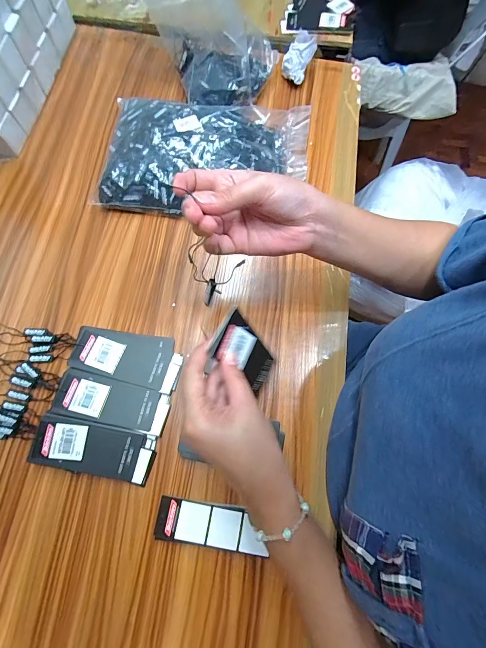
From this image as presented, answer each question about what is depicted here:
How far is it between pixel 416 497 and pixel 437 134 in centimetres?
203.7

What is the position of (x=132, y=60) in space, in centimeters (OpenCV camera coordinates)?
(-18.7, -44.7, 52.6)

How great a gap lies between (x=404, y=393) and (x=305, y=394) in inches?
6.09

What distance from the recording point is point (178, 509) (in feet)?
1.059

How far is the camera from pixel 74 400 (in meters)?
0.342

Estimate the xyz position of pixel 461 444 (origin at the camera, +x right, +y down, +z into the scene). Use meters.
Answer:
(0.130, 0.072, 0.185)

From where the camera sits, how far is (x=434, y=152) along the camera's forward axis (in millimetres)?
1657

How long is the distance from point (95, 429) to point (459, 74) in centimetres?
220.3

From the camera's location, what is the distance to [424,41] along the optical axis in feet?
2.695

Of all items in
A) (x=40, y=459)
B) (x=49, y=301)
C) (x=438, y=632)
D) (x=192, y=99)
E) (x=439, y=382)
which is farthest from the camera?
(x=192, y=99)

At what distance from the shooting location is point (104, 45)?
0.521 metres

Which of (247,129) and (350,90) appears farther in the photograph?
(350,90)

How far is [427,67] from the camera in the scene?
0.832 metres

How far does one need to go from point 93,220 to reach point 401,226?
38.3 centimetres

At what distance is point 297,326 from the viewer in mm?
391

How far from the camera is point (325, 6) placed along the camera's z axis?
547 millimetres

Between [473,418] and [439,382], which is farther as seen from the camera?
[439,382]

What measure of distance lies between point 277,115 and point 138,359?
396mm

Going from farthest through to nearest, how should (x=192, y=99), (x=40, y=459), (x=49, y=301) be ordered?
(x=192, y=99), (x=49, y=301), (x=40, y=459)

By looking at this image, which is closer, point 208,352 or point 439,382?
point 439,382

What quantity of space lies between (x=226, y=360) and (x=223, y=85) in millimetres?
421

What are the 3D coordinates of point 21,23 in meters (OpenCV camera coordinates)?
(-0.304, -0.411, 0.425)

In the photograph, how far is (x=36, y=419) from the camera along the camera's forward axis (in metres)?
0.351
